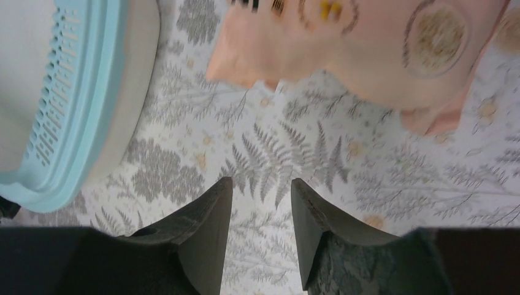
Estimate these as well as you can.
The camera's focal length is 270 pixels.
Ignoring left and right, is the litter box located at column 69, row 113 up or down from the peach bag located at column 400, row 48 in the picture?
down
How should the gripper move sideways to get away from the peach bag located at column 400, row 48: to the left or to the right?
left
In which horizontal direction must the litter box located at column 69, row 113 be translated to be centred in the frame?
right
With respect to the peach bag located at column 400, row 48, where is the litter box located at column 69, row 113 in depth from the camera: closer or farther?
farther
